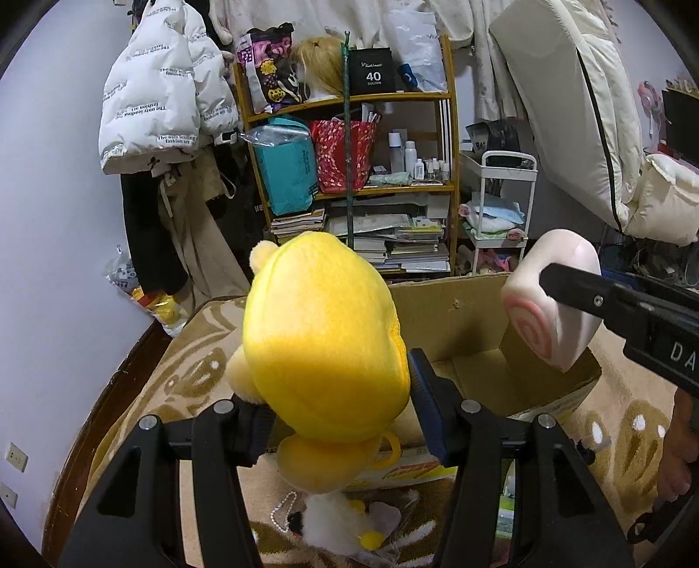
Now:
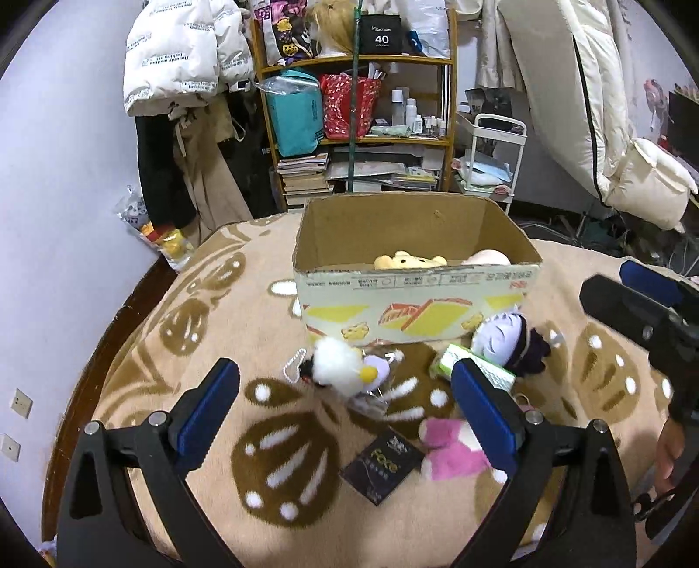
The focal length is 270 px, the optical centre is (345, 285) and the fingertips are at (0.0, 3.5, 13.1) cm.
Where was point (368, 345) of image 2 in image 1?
[375, 489]
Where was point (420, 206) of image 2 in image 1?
[439, 299]
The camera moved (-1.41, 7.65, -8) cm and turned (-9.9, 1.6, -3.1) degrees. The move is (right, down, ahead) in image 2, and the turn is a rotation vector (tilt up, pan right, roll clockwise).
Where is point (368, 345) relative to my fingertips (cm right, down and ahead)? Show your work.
In image 1: (375, 489)
Lens distortion: too large to triangulate
Depth ~ 29.2 cm
Right of the camera = (x - centre x) * depth / focal length = (368 - 345) * 29.2 / 270 = 2.5 cm
Down from the camera = (y - centre y) * depth / focal length = (345 - 285) * 29.2 / 270 = 6.5 cm
Offset = (right, down, depth) - fingertips = (2.5, 6.5, 29.2) - (0.0, 3.5, 13.1) = (2.5, 3.0, 16.1) cm
Between the fingers? no
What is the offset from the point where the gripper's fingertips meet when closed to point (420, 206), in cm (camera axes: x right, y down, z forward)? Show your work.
In image 1: (439, 299)
Lens distortion: too large to triangulate
Depth ~ 33.1 cm
Right of the camera ~ 9.7 cm
Down from the camera ~ -10.2 cm
Offset = (right, down, depth) - fingertips = (9.7, -10.2, 33.1) - (0.0, 3.5, 13.1) = (9.7, -13.7, 20.0) cm
Between the fingers? no
